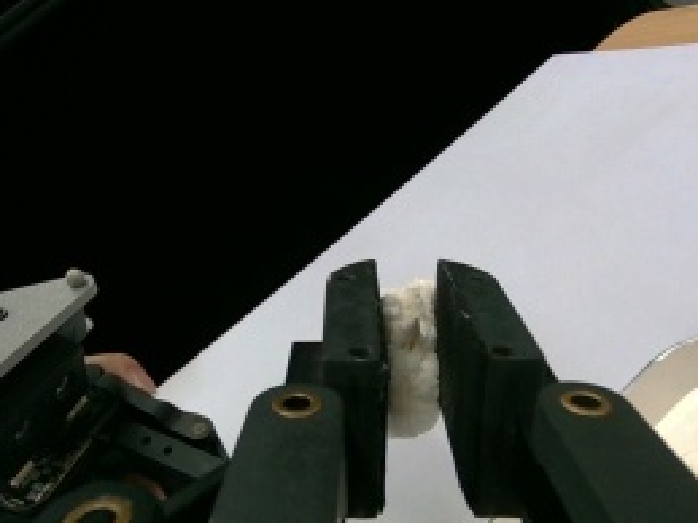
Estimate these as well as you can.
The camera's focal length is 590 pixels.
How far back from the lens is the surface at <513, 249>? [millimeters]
The camera is 362 mm from the surface at <513, 249>.
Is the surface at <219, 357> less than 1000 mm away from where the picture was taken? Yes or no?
Yes
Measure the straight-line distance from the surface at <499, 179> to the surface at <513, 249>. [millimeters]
~98 mm
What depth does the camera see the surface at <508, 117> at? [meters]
The camera is 0.523 m from the surface at <508, 117>.
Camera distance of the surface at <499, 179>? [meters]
That's 0.443 m.
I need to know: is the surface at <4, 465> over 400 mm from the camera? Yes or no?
No
